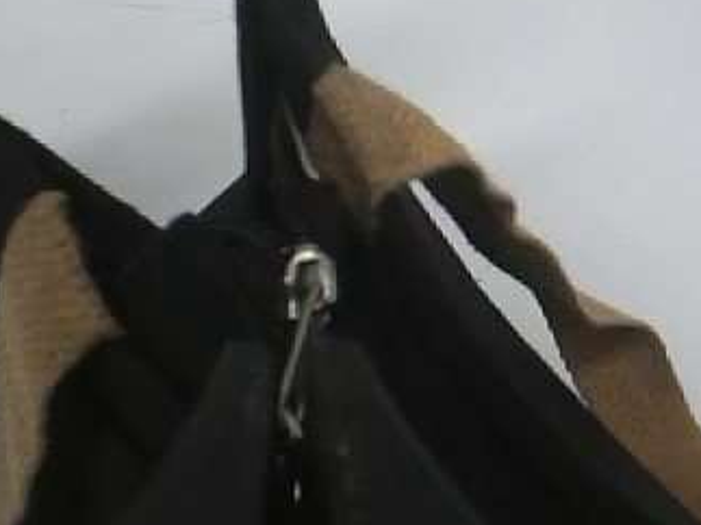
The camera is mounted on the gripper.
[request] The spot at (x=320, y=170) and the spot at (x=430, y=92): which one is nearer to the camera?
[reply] spot at (x=320, y=170)
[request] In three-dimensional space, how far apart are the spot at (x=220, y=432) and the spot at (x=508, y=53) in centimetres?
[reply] 31.1
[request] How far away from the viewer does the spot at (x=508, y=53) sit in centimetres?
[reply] 38.6
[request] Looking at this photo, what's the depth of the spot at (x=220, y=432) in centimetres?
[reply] 9.6
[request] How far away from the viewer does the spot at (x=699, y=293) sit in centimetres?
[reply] 35.1
